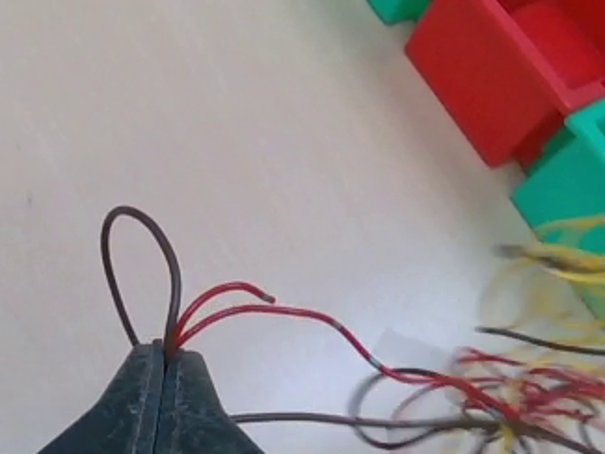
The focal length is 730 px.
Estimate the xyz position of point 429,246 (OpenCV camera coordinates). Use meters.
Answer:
(0.072, 0.012, 0.438)

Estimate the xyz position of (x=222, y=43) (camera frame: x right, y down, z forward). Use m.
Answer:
(-0.051, -0.114, 0.460)

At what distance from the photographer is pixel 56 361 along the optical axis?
1.103 ft

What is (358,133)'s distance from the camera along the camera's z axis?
1.511 ft

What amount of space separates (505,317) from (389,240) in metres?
0.078

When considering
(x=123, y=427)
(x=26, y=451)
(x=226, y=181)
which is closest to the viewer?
(x=123, y=427)

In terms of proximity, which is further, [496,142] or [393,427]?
[496,142]

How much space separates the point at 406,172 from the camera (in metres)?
0.458

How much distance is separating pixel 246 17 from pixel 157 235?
0.173 metres

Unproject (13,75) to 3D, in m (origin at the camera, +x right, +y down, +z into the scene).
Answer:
(-0.164, -0.087, 0.402)

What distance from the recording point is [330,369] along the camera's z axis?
1.251ft

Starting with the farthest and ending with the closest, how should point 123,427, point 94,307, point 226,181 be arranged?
point 226,181, point 94,307, point 123,427

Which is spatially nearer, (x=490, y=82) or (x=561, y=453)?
(x=561, y=453)

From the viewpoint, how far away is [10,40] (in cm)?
41.3

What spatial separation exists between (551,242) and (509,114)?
0.264ft

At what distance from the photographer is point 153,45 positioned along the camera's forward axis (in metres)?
0.443

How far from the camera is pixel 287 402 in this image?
1.198 ft

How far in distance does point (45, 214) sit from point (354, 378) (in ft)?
0.601

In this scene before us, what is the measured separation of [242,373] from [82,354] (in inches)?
3.19

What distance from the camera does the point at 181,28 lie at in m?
0.456

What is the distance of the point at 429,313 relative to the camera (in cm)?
41.7

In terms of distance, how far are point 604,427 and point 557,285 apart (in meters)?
0.085
